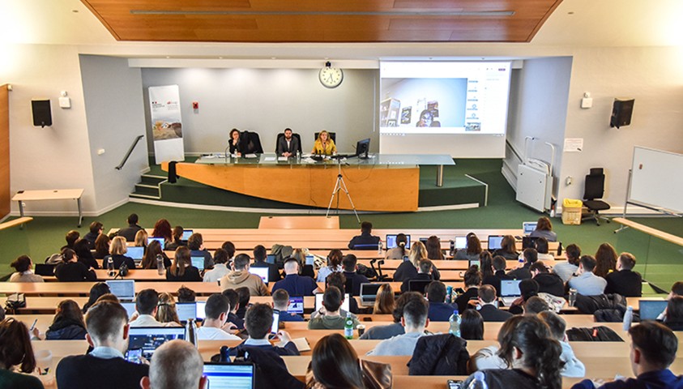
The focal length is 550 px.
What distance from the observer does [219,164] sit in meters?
11.5

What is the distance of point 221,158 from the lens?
11.6 meters

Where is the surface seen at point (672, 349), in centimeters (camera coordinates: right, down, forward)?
(160, 75, 264)

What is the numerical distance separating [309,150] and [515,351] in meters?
13.1

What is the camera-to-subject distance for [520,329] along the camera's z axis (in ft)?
8.55

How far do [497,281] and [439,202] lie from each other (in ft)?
20.0

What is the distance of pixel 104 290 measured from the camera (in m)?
4.95

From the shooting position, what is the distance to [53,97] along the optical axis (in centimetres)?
1070

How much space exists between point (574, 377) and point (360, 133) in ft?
41.3

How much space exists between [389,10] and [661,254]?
5.42m

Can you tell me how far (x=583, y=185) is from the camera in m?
11.2

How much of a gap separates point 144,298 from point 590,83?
9.71 m

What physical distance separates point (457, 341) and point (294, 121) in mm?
12630

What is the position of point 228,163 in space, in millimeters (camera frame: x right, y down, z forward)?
(-2360, -654, 11461)

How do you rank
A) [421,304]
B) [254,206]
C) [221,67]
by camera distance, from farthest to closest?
[221,67] > [254,206] > [421,304]

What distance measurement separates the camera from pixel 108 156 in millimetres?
11633

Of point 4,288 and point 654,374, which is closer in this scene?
point 654,374

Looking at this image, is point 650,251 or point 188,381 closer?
point 188,381

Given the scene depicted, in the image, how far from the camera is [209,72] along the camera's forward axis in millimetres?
14852

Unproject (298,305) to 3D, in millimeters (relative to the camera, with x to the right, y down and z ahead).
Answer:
(-413, 1065, 5266)

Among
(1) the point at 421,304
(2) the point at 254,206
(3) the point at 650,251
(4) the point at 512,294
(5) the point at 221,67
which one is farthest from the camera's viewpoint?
(5) the point at 221,67

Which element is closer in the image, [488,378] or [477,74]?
[488,378]

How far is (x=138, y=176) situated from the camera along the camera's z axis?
12867 mm
